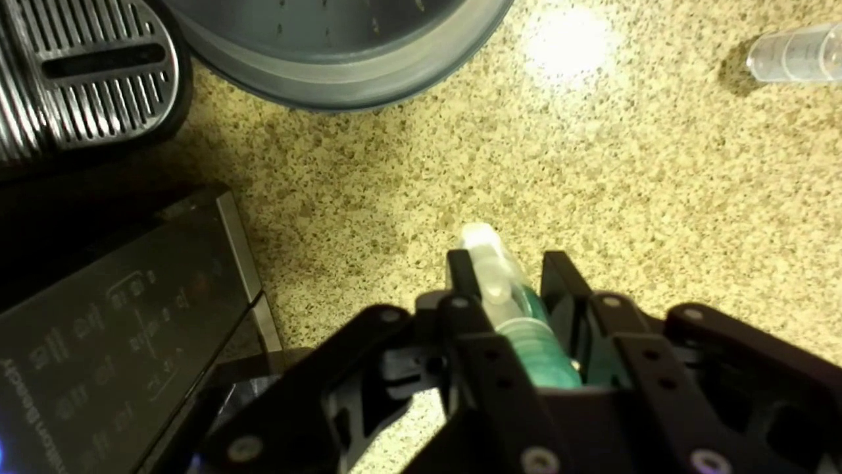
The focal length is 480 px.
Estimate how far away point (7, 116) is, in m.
0.249
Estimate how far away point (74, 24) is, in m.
0.255
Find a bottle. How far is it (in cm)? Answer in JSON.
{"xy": [793, 54], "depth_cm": 30.0}
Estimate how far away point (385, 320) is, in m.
0.117
